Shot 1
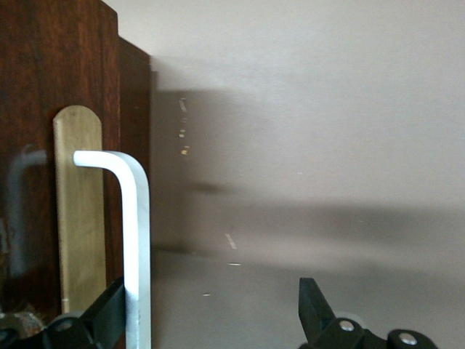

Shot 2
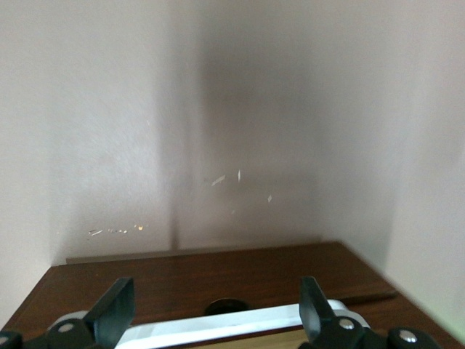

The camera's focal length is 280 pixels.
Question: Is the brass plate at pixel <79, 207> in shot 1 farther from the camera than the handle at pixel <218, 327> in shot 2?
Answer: No

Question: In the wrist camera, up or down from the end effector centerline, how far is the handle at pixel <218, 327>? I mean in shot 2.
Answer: Down by 36 mm

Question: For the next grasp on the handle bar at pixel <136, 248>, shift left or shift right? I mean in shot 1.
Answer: Left

